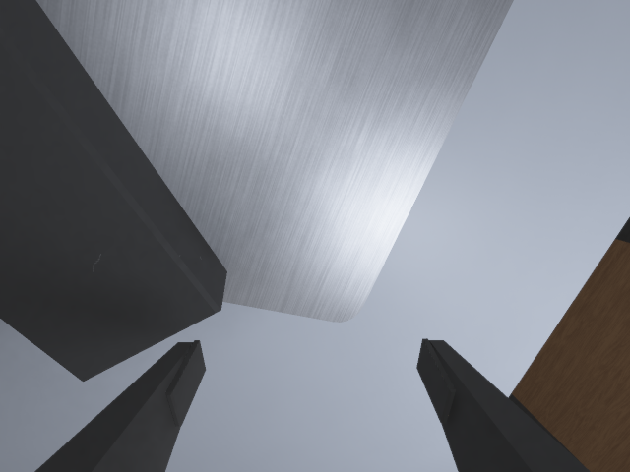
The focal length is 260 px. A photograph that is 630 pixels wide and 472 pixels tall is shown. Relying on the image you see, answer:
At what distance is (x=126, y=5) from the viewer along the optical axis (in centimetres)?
8.5

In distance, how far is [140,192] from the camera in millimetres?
82

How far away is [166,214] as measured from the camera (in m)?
0.091

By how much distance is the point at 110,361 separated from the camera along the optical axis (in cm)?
9.1

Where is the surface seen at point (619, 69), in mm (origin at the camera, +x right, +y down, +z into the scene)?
(155, -85, 135)

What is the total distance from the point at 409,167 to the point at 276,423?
173 mm

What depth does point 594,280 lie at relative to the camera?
1.009m

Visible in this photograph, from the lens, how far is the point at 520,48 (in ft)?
0.390

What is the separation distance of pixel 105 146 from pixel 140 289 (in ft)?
0.145

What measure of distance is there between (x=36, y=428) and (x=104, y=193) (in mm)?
145

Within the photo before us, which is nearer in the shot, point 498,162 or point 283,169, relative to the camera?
point 283,169

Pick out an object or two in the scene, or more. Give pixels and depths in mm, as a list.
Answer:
- block (86, 214): 74 mm

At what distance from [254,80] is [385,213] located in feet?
0.270

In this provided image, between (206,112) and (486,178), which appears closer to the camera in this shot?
(206,112)

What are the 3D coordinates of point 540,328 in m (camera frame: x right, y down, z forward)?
(0.169, 0.070, 0.198)

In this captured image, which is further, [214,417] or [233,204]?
[214,417]

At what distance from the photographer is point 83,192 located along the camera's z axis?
72 mm

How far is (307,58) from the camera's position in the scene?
0.101m
